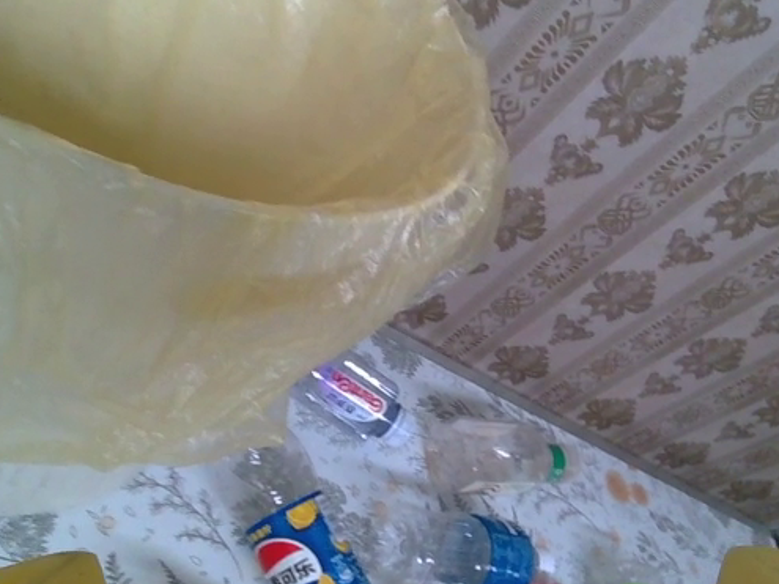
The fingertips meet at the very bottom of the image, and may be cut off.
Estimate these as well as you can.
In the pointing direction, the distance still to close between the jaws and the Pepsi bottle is 21.1 cm.
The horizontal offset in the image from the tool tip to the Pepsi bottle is 6.5 cm left.
